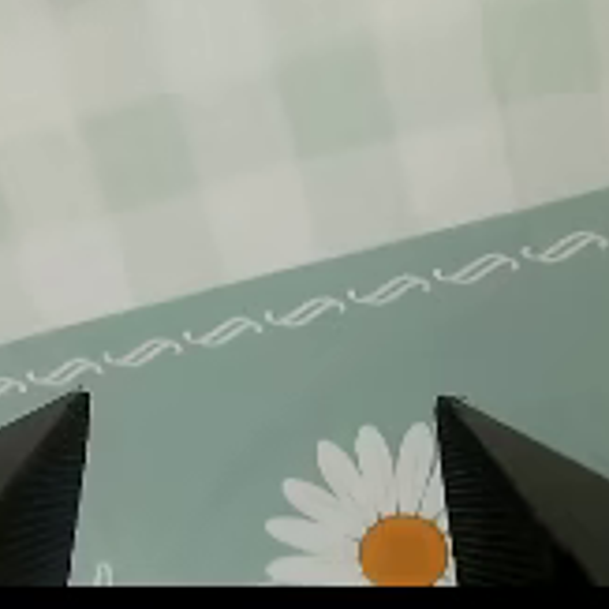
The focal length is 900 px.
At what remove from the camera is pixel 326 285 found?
0.36 meters

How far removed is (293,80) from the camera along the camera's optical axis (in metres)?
0.34

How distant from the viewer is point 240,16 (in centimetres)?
33.5

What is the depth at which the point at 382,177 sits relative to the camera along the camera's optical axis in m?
0.35

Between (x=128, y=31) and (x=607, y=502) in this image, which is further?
(x=128, y=31)

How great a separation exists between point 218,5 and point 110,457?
19.2cm

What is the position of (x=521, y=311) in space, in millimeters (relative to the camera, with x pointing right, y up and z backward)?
(87, -3, -363)

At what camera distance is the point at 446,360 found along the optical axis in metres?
0.37

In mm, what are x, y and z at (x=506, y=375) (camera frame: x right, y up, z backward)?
(82, -29, -370)

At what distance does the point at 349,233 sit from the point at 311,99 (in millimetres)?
55

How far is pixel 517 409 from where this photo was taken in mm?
373

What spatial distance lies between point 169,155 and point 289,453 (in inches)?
5.29

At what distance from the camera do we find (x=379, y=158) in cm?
34.9

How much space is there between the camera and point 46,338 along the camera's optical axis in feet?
1.22

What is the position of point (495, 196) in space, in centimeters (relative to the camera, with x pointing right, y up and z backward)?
(7.4, 4.2, -35.1)

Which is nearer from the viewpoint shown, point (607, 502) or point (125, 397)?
point (607, 502)

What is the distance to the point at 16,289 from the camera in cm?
36.7

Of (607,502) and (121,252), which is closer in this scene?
(607,502)

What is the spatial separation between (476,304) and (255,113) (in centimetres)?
11.6

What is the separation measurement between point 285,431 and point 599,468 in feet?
0.43

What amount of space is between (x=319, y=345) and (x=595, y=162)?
12.9 centimetres
